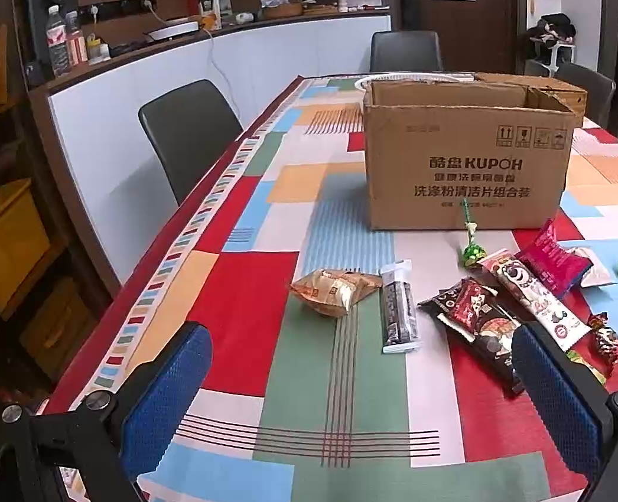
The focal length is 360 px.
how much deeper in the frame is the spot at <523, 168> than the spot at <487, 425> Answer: 0.113m.
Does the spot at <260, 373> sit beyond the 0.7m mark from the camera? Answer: No.
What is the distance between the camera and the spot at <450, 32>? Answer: 2.091m.
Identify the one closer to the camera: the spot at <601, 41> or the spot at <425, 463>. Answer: The spot at <425, 463>.
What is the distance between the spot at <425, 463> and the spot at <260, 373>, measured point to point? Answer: 0.148m.
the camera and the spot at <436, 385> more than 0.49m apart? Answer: No.
